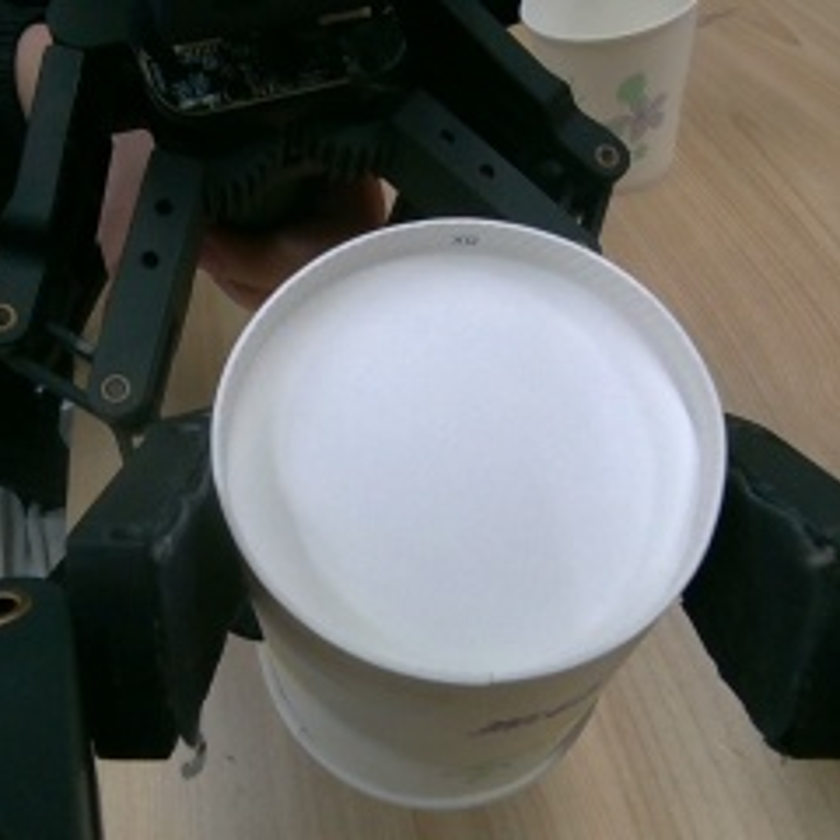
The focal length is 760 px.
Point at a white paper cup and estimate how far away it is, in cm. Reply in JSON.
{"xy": [470, 446], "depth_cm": 8.3}
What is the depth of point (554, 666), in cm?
6.9
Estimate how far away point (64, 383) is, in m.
0.133
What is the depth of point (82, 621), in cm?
6.8
